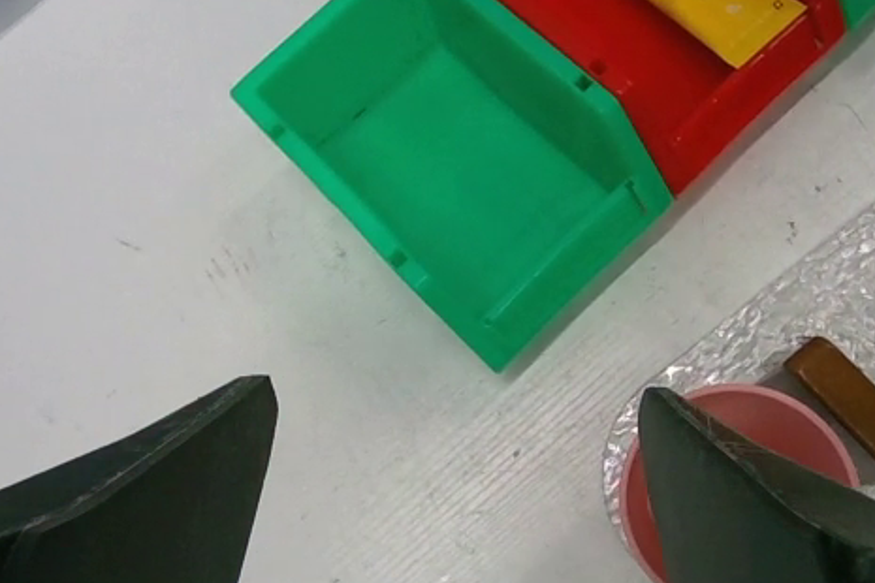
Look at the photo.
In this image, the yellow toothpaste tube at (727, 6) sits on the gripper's right.
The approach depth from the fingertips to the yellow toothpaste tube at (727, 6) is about 26.3 centimetres.
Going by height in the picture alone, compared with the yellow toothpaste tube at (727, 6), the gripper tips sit lower.
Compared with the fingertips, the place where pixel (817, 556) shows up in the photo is lower.
